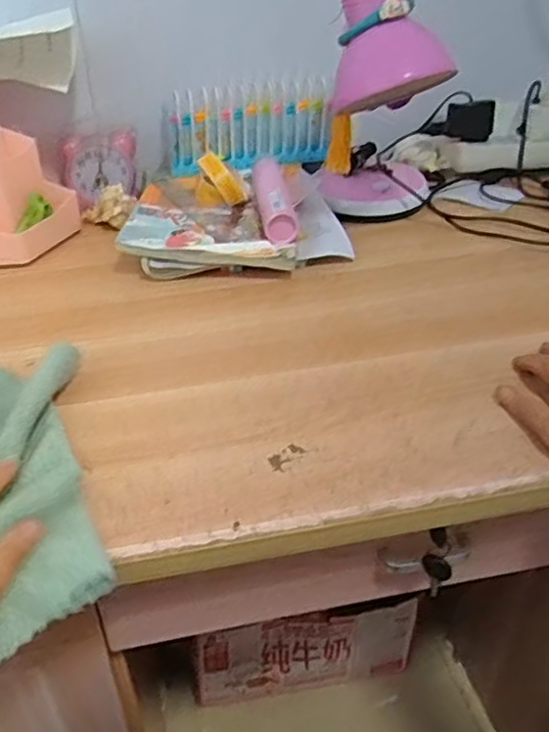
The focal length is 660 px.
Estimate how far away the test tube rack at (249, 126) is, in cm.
82.2
